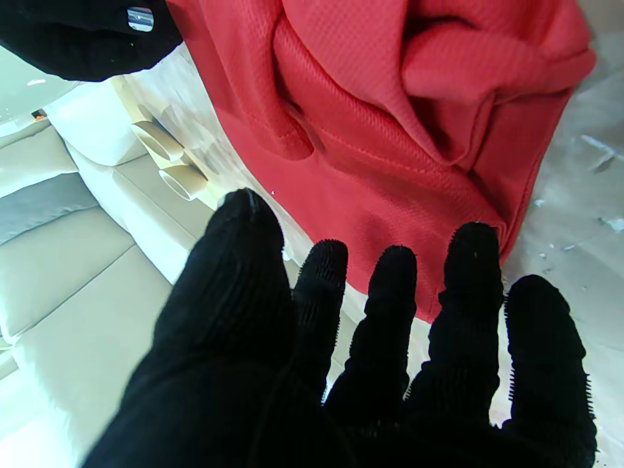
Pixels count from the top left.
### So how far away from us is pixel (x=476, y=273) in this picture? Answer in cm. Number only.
10.6

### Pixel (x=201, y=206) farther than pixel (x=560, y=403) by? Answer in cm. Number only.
60.4

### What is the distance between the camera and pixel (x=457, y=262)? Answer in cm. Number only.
11.0

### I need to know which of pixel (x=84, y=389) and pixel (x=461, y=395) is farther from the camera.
pixel (x=84, y=389)

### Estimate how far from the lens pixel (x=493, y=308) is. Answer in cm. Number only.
10.6

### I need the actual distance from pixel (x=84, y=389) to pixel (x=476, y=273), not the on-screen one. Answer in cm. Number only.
54.4

